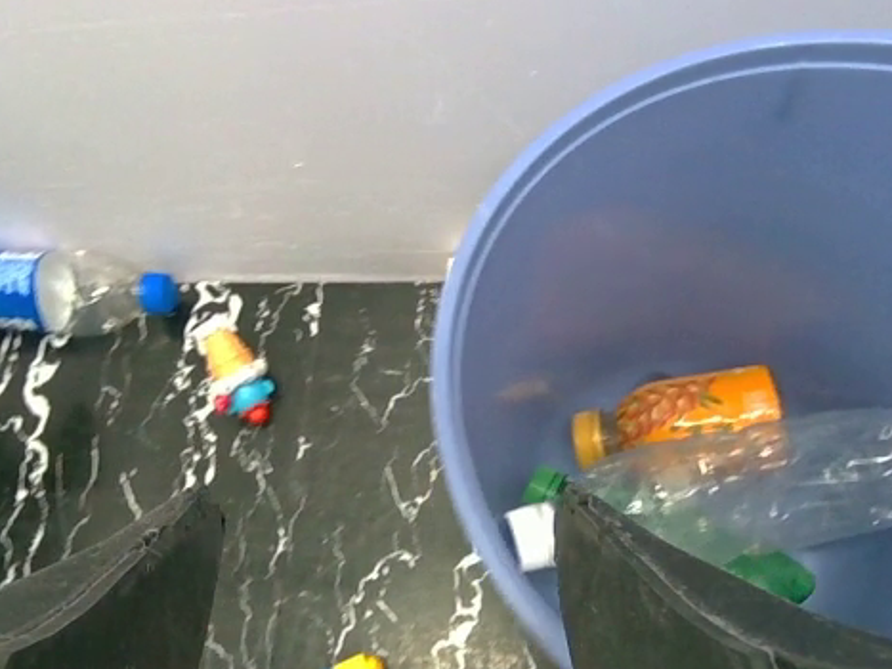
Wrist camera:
Along the direction of approach, how far does the blue bin near 780,203 lie ahead of the tips, in metres? Number only. Answer: 0.189
Is the blue bin near 780,203 leftwards compared to the claw? Write 1 for yes and 0 for no. Answer: 0
